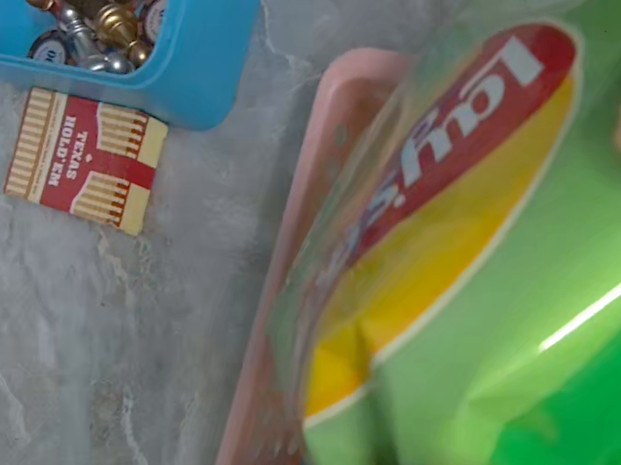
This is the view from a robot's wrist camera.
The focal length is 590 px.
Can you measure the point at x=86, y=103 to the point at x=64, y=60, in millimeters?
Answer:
Looks like 56mm.
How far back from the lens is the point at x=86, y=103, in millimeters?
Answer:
414mm or so.
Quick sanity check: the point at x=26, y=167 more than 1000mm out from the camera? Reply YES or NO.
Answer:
NO
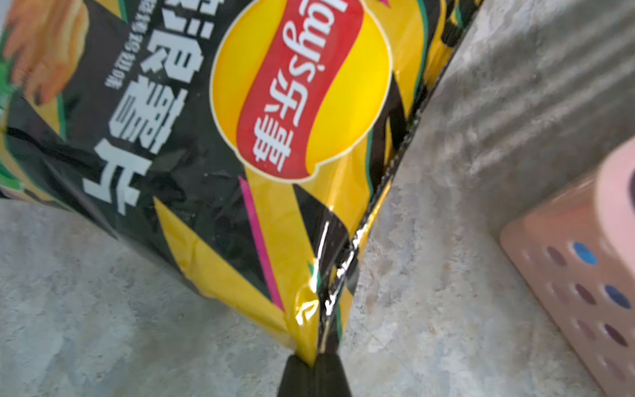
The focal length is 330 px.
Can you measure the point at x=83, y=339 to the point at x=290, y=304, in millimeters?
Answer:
Looks like 132mm.
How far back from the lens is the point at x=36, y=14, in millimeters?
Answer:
135mm or so.
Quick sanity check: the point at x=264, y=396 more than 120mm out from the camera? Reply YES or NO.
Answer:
YES
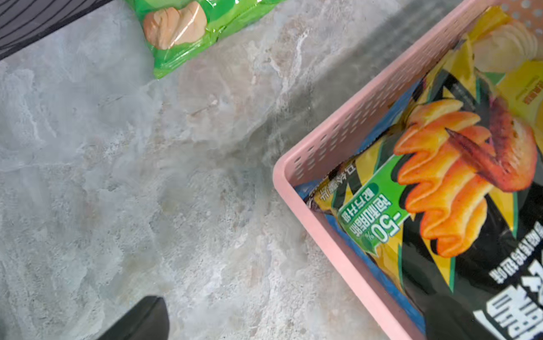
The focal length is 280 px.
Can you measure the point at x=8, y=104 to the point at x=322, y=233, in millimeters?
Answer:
Looks like 404mm.
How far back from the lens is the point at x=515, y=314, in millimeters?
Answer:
161mm or so.
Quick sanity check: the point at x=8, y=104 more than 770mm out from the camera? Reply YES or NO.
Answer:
NO
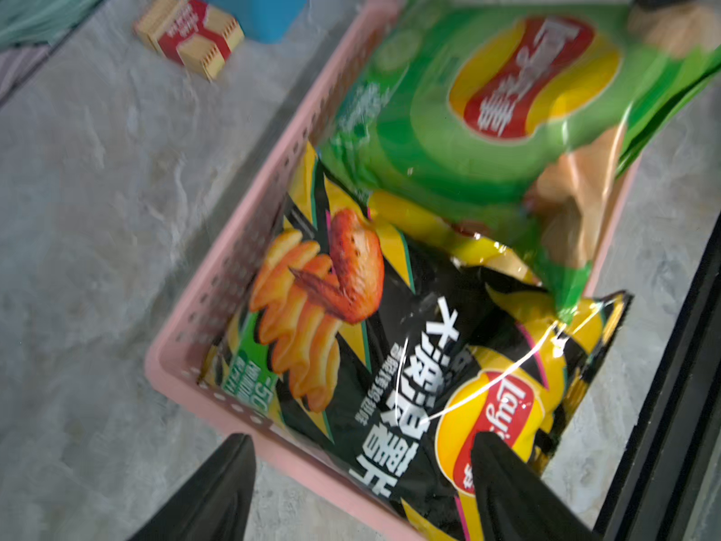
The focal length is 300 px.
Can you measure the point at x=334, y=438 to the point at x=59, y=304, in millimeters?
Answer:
Looks like 307mm.
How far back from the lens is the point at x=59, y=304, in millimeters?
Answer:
291mm or so.
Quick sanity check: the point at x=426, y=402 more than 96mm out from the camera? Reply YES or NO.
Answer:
YES
